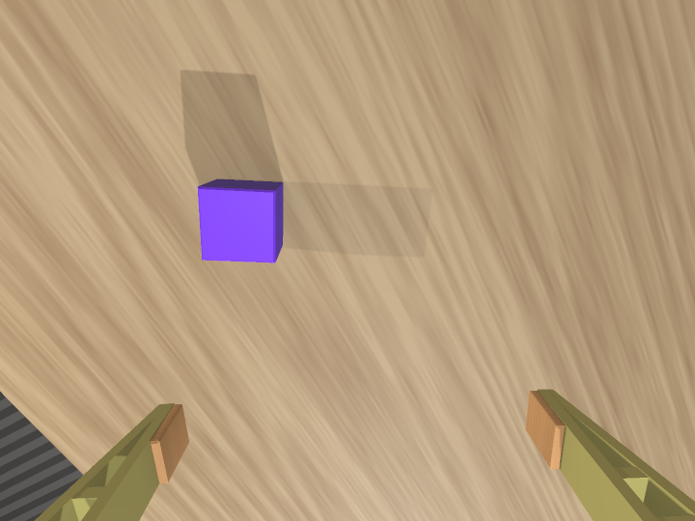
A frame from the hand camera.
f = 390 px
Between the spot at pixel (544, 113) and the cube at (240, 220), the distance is 19.2 centimeters.
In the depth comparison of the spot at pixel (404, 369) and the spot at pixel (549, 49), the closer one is the spot at pixel (549, 49).
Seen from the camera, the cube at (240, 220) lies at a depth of 20.8 centimeters.
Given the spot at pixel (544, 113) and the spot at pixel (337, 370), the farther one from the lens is the spot at pixel (337, 370).
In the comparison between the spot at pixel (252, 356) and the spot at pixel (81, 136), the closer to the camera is the spot at pixel (81, 136).
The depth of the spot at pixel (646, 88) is 23.6 centimeters.
